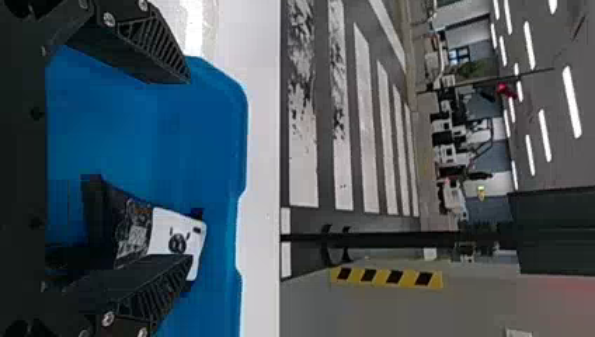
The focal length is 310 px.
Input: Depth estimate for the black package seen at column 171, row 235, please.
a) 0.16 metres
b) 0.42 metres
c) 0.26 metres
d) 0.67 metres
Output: c
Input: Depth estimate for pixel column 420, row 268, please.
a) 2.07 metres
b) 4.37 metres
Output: a
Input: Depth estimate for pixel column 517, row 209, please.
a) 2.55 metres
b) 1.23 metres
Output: b
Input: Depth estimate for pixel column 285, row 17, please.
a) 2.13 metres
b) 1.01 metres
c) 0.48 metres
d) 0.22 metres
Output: a
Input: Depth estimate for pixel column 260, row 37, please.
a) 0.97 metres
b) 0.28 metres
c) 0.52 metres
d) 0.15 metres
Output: c
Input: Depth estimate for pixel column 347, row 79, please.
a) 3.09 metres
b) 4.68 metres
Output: a
